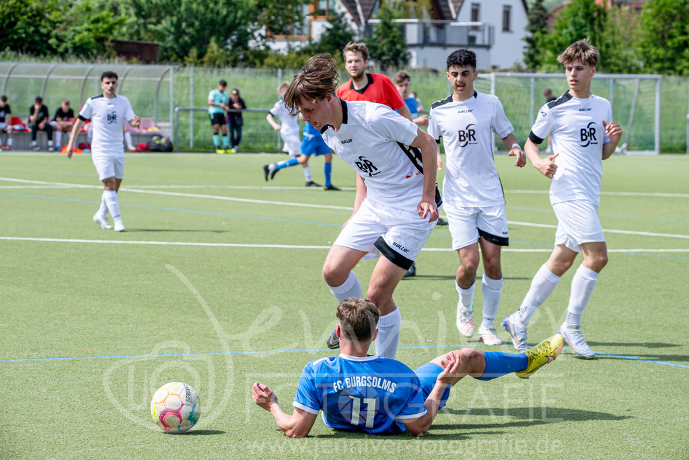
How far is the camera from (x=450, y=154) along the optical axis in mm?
6887

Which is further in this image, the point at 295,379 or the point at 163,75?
the point at 163,75

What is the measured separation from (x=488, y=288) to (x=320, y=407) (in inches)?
108

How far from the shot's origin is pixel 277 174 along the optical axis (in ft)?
73.7

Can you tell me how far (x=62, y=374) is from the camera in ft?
17.5

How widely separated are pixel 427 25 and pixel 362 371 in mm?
61612

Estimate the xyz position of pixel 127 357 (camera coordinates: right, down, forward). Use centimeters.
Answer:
(-148, 87, 571)

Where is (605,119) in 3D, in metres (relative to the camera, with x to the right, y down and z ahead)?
(2.01, -0.85, 6.46)

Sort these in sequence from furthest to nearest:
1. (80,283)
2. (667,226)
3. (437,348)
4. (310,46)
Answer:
1. (310,46)
2. (667,226)
3. (80,283)
4. (437,348)

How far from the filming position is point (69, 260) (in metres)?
9.45

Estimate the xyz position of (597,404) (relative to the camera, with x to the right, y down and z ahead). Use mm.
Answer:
(1502, 1036, 4992)

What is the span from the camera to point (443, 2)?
73.9 m

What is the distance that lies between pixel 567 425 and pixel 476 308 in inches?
127

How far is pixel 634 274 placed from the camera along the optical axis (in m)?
9.28

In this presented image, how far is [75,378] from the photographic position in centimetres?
524

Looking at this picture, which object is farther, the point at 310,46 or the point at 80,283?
the point at 310,46

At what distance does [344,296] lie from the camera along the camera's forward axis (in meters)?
5.54

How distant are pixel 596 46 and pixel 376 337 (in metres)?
43.1

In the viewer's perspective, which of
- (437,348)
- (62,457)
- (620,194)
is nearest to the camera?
(62,457)

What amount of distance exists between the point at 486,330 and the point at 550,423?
2004mm

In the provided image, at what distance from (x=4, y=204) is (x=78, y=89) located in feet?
57.3

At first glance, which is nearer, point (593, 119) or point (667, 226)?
point (593, 119)

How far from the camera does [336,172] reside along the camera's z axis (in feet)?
75.5
